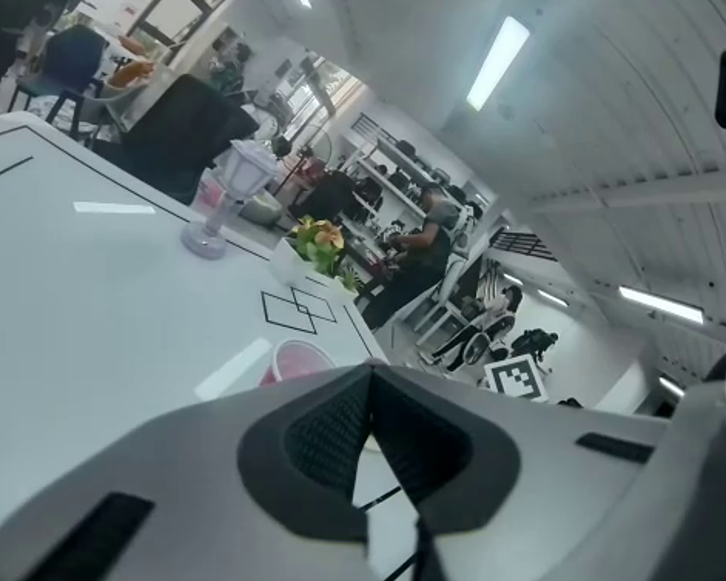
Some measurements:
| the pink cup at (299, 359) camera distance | 8.9 in |
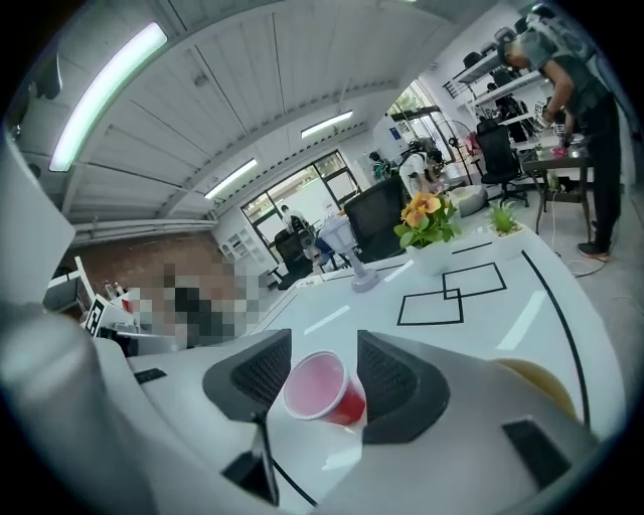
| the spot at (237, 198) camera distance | 145.9 in |
